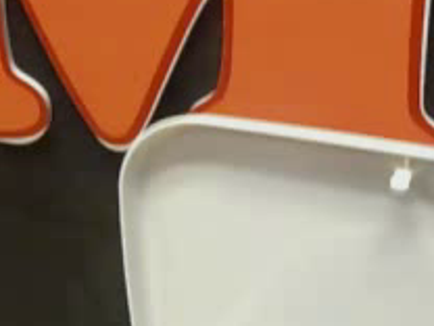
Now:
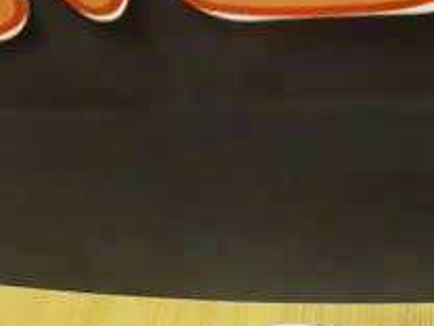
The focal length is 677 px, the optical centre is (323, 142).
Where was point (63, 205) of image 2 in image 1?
[16, 313]
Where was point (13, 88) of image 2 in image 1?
[8, 190]
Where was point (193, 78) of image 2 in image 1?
hidden
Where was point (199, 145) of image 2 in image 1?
hidden
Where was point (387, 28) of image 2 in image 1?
hidden
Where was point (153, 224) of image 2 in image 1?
out of view
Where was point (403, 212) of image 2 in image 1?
out of view
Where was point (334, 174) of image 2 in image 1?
out of view
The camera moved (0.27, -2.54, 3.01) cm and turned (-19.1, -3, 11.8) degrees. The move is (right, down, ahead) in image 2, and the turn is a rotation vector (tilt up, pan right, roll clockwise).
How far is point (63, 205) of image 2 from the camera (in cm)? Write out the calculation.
Match in image 1: (16, 313)
Lens distortion: too large to triangulate
Estimated depth ~ 47.7 cm
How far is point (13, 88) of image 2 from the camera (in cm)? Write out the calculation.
Match in image 1: (8, 190)
Lens distortion: too large to triangulate
Estimated depth ~ 37.6 cm
